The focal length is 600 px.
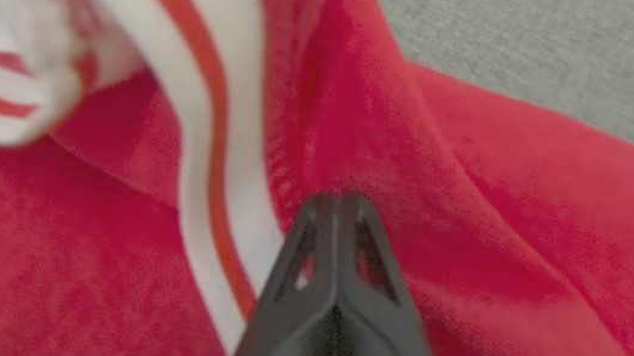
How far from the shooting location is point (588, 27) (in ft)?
0.60

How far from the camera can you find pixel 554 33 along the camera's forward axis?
18.0 cm

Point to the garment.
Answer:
(599,237)

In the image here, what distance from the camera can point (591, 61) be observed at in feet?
0.57

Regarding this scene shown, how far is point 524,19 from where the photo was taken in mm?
182
